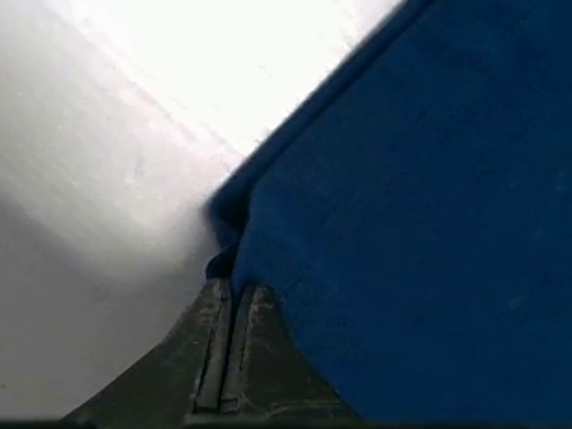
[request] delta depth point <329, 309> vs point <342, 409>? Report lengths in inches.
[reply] I'd say 3.3 inches.
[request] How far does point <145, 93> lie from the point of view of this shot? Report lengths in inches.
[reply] Estimated at 6.0 inches.
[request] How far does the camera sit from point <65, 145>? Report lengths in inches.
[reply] 5.8 inches.
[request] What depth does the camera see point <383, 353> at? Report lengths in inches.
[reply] I'd estimate 6.9 inches.
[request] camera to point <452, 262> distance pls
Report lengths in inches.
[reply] Its depth is about 7.0 inches.
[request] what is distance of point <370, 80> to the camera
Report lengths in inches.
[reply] 6.4 inches or so.
